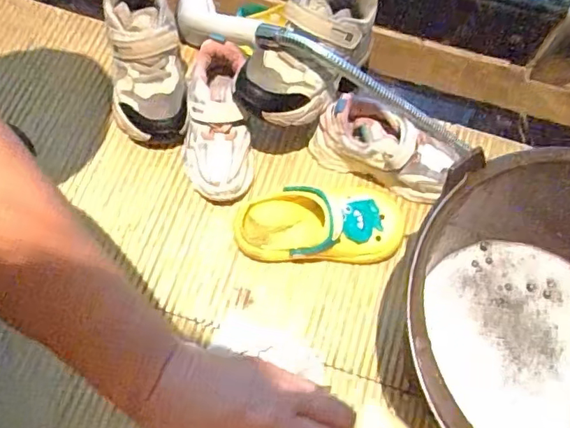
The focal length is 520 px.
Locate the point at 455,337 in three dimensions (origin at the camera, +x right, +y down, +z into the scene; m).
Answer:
(0.159, 0.115, 0.485)

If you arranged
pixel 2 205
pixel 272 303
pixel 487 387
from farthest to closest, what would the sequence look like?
pixel 272 303
pixel 487 387
pixel 2 205

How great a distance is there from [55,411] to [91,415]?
3.3 cm

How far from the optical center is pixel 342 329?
0.531m

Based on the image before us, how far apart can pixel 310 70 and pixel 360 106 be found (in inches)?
2.89

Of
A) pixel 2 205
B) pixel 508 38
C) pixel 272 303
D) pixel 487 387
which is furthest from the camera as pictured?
pixel 508 38

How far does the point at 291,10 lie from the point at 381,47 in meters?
0.193

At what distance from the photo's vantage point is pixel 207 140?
0.551 m

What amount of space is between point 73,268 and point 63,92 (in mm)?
430

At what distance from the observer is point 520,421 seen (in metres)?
0.455

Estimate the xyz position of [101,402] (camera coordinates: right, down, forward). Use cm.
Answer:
(-17.2, 17.6, 48.7)

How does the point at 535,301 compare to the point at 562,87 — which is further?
the point at 562,87

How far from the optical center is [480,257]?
51.2cm

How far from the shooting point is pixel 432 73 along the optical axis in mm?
676

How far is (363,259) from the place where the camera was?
0.549m

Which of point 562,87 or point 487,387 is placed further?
point 562,87

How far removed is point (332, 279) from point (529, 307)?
19.2cm

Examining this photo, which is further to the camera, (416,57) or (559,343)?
(416,57)

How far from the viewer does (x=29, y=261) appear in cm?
26.7

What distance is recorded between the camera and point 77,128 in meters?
0.620

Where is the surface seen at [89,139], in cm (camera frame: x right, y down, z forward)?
(-23.1, -8.8, 61.4)

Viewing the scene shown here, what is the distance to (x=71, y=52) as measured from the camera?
0.644 metres

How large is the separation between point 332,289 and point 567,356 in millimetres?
228
